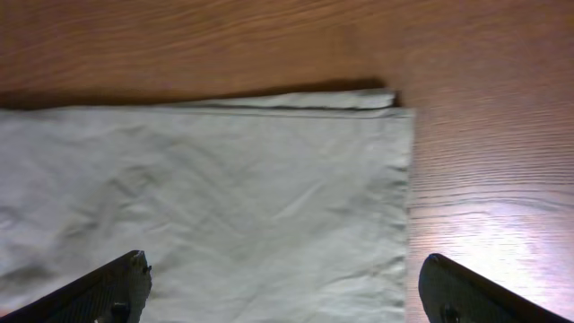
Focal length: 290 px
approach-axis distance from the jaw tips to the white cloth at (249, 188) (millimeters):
171
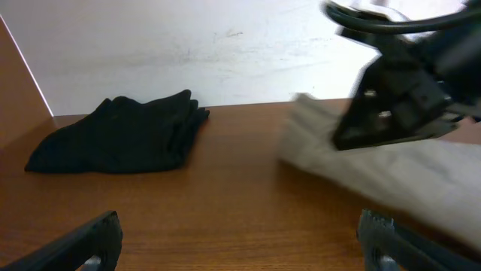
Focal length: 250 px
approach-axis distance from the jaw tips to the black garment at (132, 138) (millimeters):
337
